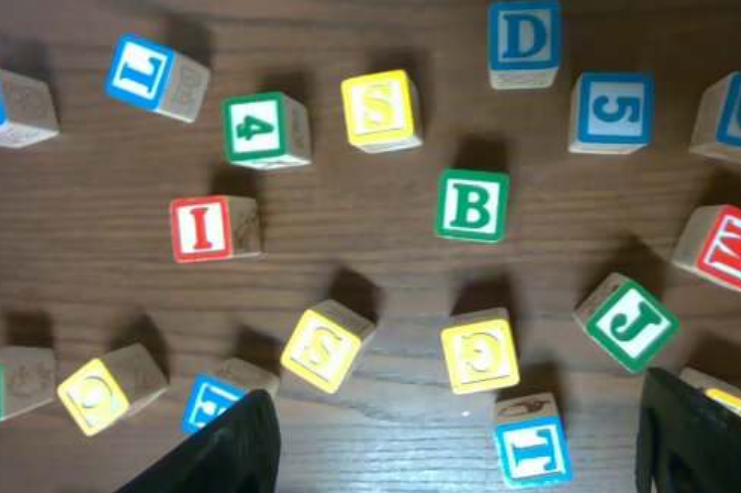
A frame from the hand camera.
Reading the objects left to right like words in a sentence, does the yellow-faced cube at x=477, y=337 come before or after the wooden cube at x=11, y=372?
after
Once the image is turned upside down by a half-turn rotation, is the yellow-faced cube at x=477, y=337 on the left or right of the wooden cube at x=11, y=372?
left
